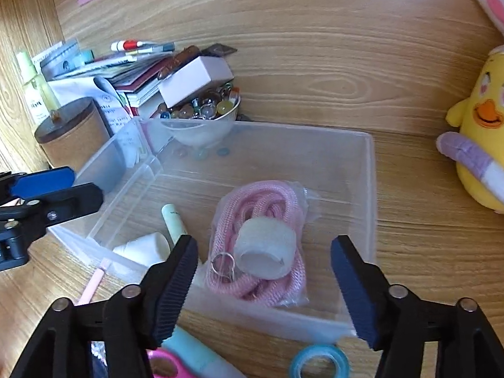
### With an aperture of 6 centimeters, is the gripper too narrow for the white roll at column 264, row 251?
No.

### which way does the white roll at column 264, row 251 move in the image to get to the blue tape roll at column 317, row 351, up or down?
Down.

